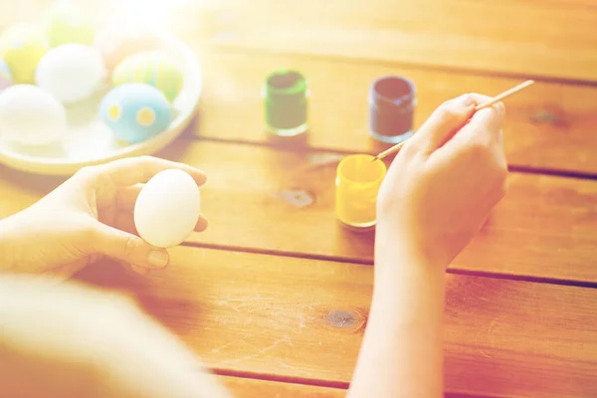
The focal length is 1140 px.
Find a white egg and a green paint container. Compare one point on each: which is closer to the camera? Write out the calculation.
White egg: pixel (167, 208), depth ~ 77.0 cm
Green paint container: pixel (286, 102), depth ~ 89.1 cm
Comparison: 77.0 < 89.1
Closer to the camera: white egg
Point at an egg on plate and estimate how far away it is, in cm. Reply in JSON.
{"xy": [135, 111], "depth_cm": 87.3}
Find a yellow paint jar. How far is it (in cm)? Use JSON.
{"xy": [358, 189], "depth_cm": 81.4}
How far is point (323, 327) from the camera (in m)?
0.771
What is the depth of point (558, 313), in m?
0.779
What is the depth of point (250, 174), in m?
0.877
